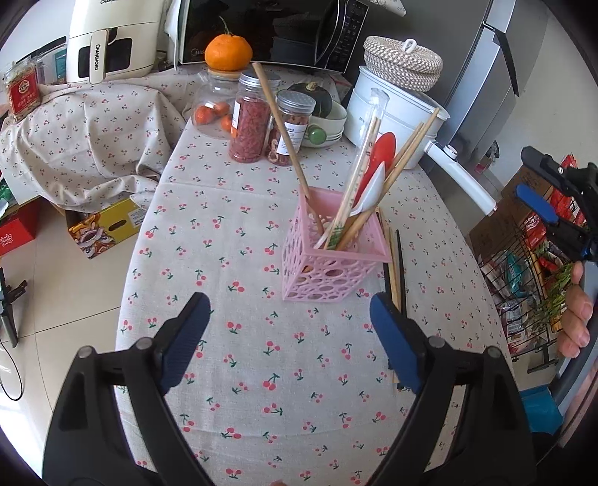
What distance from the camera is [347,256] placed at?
16.8cm

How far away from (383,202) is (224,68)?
36.6 centimetres

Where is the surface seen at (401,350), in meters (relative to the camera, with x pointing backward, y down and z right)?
(-0.074, 0.045, 0.044)

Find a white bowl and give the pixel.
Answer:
(337,116)

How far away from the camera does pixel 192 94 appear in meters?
0.43

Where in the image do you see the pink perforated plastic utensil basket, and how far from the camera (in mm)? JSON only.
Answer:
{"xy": [329, 269], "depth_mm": 190}

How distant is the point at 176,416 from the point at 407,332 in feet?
0.66

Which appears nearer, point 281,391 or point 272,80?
point 281,391

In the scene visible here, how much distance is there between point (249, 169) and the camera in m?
0.35

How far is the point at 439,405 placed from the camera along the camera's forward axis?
4.1 centimetres

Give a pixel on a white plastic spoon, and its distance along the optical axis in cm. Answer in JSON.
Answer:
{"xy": [372, 194], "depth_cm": 18.1}

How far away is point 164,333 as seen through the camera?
7.4cm

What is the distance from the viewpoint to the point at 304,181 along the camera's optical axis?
7.50 inches

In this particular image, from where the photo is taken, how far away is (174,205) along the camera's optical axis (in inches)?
10.84

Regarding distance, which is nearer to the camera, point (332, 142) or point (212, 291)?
point (212, 291)

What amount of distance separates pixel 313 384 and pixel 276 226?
195 millimetres

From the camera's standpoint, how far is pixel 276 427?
155 mm

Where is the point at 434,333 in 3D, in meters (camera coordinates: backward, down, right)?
(-0.248, 0.135, 0.200)

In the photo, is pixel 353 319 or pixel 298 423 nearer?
pixel 298 423

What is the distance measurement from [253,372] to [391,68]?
496 millimetres

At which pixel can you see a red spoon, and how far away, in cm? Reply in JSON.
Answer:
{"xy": [381, 150], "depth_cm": 18.6}
